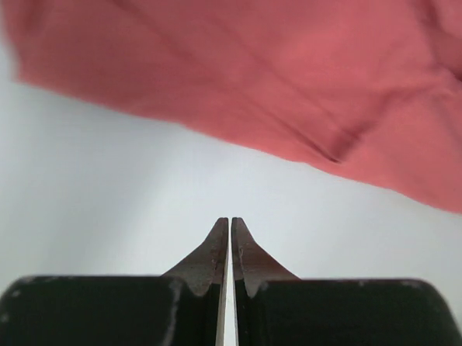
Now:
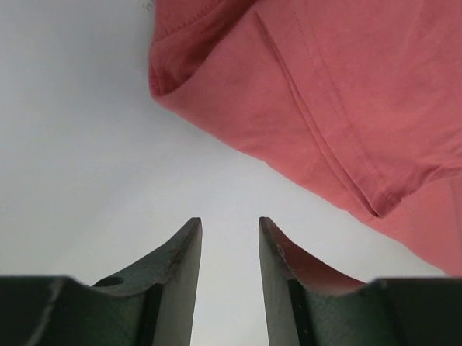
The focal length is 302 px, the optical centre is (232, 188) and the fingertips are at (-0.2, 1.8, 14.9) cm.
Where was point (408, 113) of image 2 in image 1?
[332, 31]
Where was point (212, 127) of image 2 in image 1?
[90, 95]
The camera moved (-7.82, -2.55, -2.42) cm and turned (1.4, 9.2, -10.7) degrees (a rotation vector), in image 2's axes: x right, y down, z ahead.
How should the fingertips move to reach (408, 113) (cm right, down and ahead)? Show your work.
In image 1: (332, 31)
Lens distortion: small
Corrected for the turn = (332, 31) rotated by (-1.4, -9.2, 10.7) degrees = (305, 63)
Shift in x = 305 - 408 = -103 px
Pixels from centre = 305 - 232 = 73 px
Depth = (focal length * move right - pixels from centre * move ahead) / shift = (302 * (-7.82) - 73 * (-2.42)) / (-103) = (-2361.64 - (-176.66)) / (-103) = -2184.98 / (-103) = 21.2 cm
Right of the camera: about 12.6 cm
Down from the camera: about -5.3 cm
Offset = (right, down, depth) - fingertips = (12.6, -5.3, 21.2) - (-0.2, 1.8, 14.9) = (12.8, -7.1, 6.3) cm
Would the fingertips close on that exact spot? no
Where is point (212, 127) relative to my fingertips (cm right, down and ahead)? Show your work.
In image 1: (90, 95)
Lens distortion: small
Corrected for the turn = (90, 95) rotated by (-1.4, -9.2, 10.7) degrees = (49, 64)
Shift in x = 49 - 212 = -163 px
Pixels from centre = 49 - 232 = -183 px
Depth = (focal length * move right - pixels from centre * move ahead) / shift = (302 * (-7.82) - (-183) * (-2.42)) / (-163) = (-2361.64 - 442.86) / (-163) = -2804.5 / (-163) = 17.2 cm
Right of the camera = (x - centre x) * depth / focal length = (212 - 232) * 17.2 / 302 = -1.1 cm
Down from the camera = (y - centre y) * depth / focal length = (127 - 188) * 17.2 / 302 = -3.5 cm
Offset = (right, down, depth) - fingertips = (-1.1, -3.5, 17.2) - (-0.2, 1.8, 14.9) = (-0.9, -5.3, 2.3) cm
Would the fingertips close on that exact spot? no
